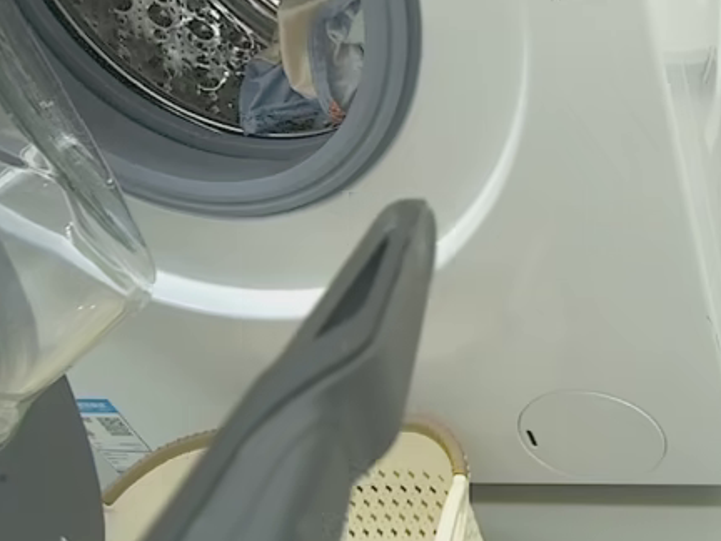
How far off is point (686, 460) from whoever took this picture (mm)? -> 544 mm.
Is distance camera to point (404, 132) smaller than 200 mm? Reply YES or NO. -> NO.
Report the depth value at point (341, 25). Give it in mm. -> 546 mm.
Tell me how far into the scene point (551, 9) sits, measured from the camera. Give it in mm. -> 359 mm.
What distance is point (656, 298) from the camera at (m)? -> 0.455 m.
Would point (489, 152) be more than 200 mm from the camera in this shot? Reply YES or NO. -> YES.
